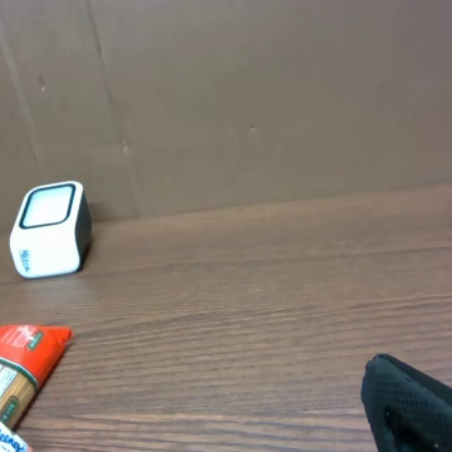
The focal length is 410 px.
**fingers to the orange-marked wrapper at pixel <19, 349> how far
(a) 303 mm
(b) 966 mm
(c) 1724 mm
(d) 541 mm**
a

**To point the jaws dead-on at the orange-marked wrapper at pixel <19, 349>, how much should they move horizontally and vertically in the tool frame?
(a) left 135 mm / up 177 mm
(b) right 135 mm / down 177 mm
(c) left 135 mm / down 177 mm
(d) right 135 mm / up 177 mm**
c

